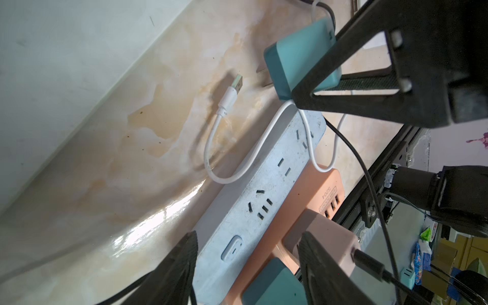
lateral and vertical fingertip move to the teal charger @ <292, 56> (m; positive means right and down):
(0.035, -0.088)
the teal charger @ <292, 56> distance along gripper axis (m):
0.078
